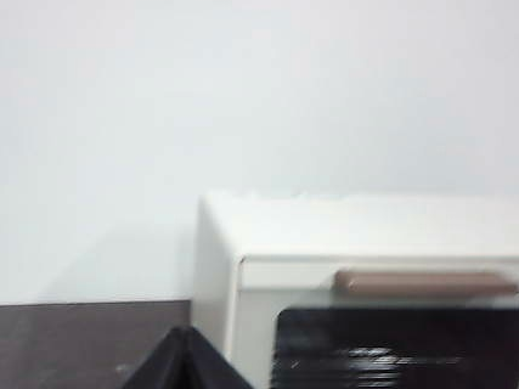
Q: What left-right shift would put the TCP in line with the beige handle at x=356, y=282, in centimeters?
A: right by 12.5 centimeters
Q: Along the approach axis, how far is the beige handle ahead of the jaws, in centimeters?
A: approximately 25.7 centimeters
